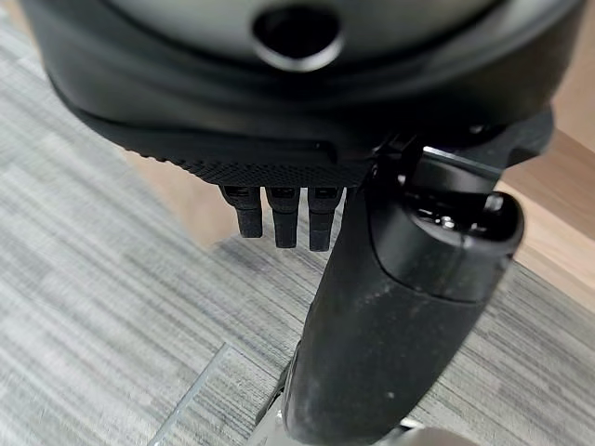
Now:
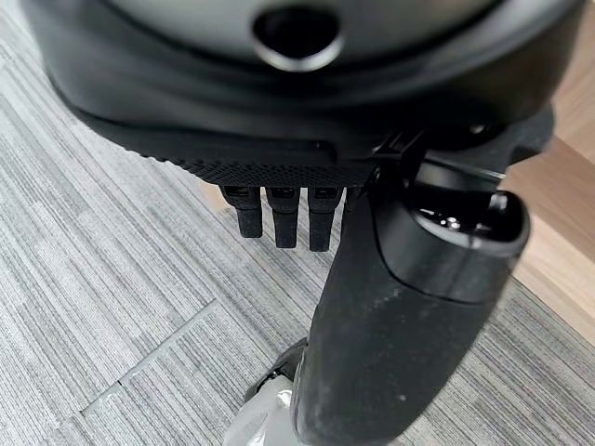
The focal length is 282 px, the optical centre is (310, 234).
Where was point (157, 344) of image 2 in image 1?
[173, 406]
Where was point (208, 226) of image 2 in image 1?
[200, 264]
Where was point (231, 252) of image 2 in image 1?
[230, 287]
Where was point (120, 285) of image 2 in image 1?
[114, 351]
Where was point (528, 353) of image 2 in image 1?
[536, 330]
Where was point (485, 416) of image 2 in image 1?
[509, 399]
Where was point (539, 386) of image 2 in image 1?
[550, 359]
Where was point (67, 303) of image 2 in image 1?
[57, 383]
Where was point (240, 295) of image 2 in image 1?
[251, 332]
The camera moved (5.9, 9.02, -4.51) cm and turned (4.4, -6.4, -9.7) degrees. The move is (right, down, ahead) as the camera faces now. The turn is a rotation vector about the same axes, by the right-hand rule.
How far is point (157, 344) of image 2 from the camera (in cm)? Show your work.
Match in image 1: (173, 406)
Lens distortion: small
Without the rotation = (173, 406) rotated by (-4.4, 6.4, 9.7) degrees = (177, 404)
Parallax in y = 404 − 344 = 60 px
Pixels from centre = 404 − 234 = 170 px
Depth = (focal length × move down − pixels from centre × move ahead) / parallax = (282 × 9.02 − 170 × (-4.51)) / 60 = (2543.64 − (-766.7)) / 60 = 3310.34 / 60 = 55.2 cm
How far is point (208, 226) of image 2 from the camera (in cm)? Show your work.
Match in image 1: (200, 264)
Lens distortion: small
Without the rotation = (200, 264) rotated by (-4.4, 6.4, 9.7) degrees = (229, 269)
Parallax in y = 269 − 226 = 43 px
Pixels from centre = 269 − 234 = 35 px
Depth = (focal length × move down − pixels from centre × move ahead) / parallax = (282 × 9.02 − 35 × (-4.51)) / 43 = (2543.64 − (-157.85)) / 43 = 2701.49 / 43 = 62.8 cm
